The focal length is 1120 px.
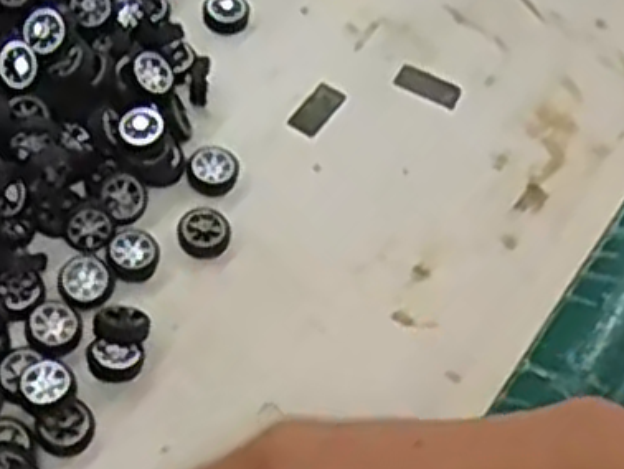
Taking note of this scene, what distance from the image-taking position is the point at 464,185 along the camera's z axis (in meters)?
0.458

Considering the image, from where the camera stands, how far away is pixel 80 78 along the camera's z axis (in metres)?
0.422

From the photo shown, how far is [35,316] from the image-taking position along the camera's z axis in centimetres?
39.1

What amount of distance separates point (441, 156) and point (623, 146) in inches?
3.04

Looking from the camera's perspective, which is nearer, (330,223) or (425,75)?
(330,223)

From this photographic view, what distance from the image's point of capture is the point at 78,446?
0.368 metres

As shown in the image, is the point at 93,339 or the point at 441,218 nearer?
the point at 93,339

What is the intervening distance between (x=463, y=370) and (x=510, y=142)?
0.112 meters

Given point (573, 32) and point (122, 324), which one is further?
point (573, 32)

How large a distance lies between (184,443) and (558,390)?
138 millimetres

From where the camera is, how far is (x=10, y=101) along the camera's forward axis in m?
0.408

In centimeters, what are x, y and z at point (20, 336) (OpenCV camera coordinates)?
(-10.3, 3.6, 38.9)

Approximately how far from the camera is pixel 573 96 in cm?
49.5

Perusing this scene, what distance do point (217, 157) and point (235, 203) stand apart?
0.020 meters

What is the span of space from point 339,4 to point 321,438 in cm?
25.1

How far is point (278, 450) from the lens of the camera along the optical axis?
303 millimetres

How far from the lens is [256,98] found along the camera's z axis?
0.469 meters

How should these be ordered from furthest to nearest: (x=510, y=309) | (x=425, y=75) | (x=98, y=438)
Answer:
(x=425, y=75) → (x=510, y=309) → (x=98, y=438)

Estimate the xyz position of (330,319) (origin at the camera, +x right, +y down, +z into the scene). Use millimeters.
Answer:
(7, 31, 414)

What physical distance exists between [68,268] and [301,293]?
87mm

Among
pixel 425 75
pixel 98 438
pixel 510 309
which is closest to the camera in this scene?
pixel 98 438

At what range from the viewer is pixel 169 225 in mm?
422

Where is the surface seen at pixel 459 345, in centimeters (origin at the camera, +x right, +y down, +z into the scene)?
(5.4, 4.1, 41.5)
